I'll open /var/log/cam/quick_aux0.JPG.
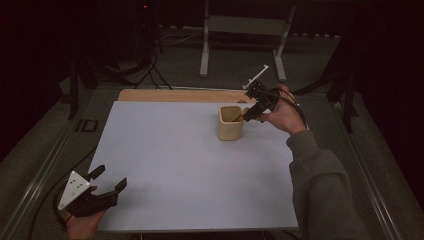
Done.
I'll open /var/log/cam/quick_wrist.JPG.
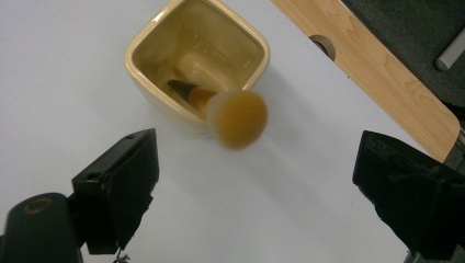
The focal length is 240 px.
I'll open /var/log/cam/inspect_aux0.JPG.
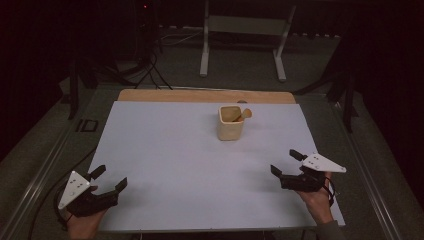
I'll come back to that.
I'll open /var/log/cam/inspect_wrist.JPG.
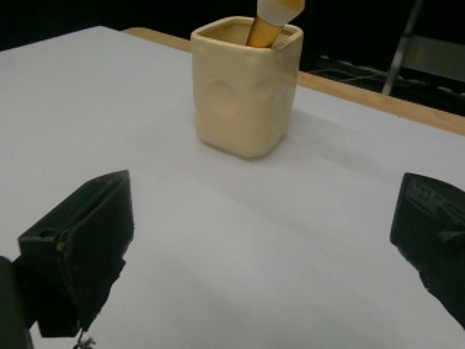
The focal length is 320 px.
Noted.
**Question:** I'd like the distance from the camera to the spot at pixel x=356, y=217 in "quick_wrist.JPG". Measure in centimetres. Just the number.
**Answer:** 29.4

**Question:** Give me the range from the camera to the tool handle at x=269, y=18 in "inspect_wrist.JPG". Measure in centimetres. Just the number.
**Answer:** 21.9

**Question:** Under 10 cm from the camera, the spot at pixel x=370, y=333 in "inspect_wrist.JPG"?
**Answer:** no

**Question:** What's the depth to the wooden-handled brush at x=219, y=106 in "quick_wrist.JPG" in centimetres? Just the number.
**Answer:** 11.0

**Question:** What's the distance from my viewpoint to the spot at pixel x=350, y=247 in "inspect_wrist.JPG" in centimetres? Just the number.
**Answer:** 23.6

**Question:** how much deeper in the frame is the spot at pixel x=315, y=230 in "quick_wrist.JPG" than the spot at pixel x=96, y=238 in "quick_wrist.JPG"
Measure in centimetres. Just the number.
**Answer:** 21.4

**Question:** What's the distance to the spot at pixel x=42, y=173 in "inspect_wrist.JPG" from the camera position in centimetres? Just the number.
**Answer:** 29.1

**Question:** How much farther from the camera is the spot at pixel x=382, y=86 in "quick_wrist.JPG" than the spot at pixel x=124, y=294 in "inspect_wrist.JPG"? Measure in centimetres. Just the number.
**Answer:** 14.4

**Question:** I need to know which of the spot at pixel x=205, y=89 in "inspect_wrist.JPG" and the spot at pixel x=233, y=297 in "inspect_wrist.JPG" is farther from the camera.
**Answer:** spot at pixel x=205, y=89 in "inspect_wrist.JPG"

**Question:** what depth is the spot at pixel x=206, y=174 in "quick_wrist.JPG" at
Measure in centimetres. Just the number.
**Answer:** 26.4

